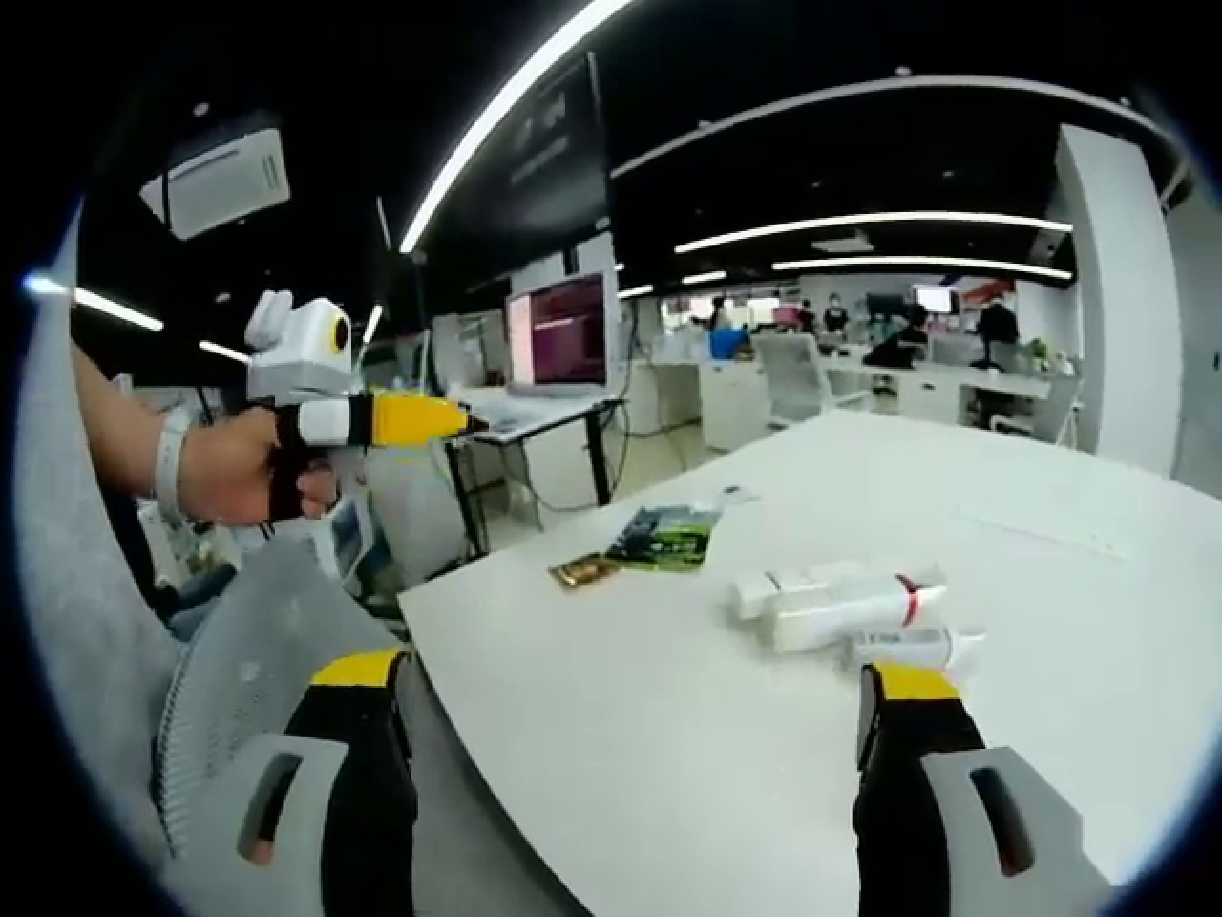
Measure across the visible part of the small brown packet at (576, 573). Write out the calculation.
Physical span ~ 6.1 cm
Opposite edges: (558, 580), (610, 561)
Span in the image = sqrt((610 - 558)**2 + (580 - 561)**2) = 55 px
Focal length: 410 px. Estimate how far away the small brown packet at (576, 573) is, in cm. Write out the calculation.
Distance from the camera = focal length * physical span / span in the image = 410 * 6.1 / 55 = 45.5 cm
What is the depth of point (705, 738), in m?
0.216
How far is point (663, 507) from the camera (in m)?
0.556
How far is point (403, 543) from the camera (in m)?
1.529
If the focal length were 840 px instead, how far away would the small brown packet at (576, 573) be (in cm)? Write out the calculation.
Distance from the camera = focal length * physical span / span in the image = 840 * 6.1 / 55 = 93.2 cm
